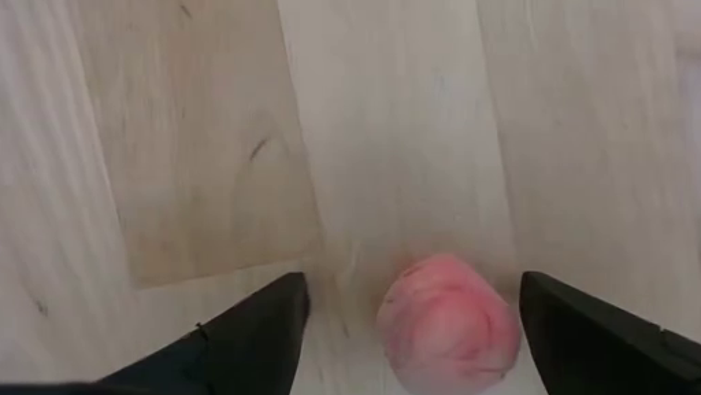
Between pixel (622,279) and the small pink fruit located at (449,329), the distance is 5.4 centimetres.
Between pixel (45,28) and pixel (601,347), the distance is 13.2 centimetres.
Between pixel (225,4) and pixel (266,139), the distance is 3.2 centimetres.
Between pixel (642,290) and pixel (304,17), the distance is 10.8 centimetres.
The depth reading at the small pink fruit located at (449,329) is 8.8 centimetres.
